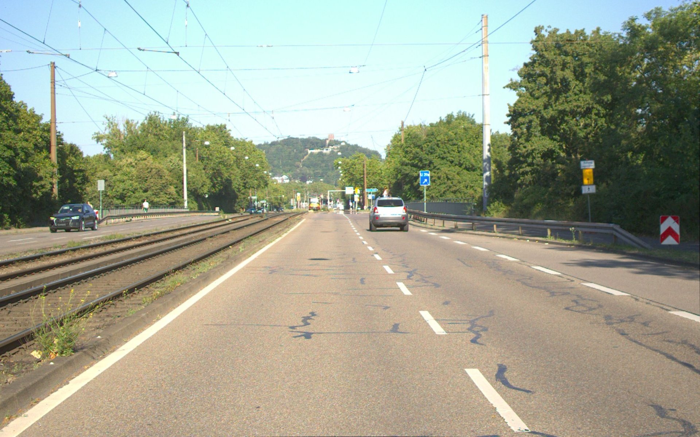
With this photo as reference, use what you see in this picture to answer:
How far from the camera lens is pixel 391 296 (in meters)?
19.7

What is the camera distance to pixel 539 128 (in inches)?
2639

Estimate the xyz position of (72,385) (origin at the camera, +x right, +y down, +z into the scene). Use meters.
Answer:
(-2.26, 1.40, 10.26)

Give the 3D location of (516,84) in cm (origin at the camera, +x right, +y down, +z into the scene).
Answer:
(905, -692, 6707)

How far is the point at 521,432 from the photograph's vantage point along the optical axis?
8.29 metres

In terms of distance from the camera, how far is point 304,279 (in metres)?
23.6

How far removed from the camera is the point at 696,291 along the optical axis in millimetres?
20811

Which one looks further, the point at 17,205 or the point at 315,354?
the point at 17,205

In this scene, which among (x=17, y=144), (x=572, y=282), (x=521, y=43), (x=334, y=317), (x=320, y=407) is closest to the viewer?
(x=320, y=407)

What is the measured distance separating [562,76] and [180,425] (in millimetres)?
58841

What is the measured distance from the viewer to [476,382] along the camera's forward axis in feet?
34.2

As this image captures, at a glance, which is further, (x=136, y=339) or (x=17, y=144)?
(x=17, y=144)

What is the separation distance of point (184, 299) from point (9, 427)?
31.3ft

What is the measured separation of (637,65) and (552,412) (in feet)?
150

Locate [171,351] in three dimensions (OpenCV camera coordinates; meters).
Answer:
(-1.75, 1.36, 12.39)

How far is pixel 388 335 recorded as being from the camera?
14177 mm

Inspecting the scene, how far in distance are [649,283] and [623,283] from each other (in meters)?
0.47

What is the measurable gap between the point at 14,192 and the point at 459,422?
7258 cm

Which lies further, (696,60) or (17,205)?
(17,205)

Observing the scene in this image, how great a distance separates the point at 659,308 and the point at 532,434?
10072mm

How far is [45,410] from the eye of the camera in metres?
8.96

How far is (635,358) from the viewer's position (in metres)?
12.1

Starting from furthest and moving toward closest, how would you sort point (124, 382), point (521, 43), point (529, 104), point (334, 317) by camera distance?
point (529, 104) > point (521, 43) > point (334, 317) > point (124, 382)
